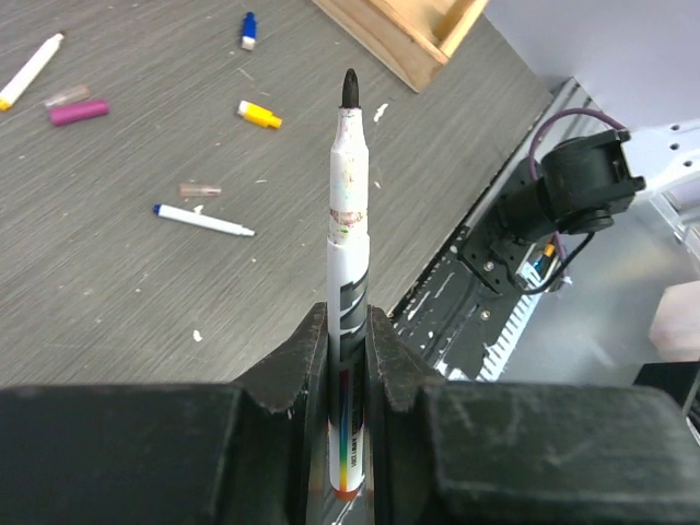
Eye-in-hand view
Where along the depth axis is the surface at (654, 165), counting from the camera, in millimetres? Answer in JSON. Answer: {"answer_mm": 371}
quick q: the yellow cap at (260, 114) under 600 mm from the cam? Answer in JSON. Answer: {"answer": true}
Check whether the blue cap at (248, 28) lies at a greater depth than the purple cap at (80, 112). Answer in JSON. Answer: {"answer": true}
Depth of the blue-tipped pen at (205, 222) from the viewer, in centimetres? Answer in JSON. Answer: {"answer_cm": 36.0}
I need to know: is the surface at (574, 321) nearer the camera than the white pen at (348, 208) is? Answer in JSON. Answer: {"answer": false}
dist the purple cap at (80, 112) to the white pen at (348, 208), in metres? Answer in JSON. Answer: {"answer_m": 0.344}
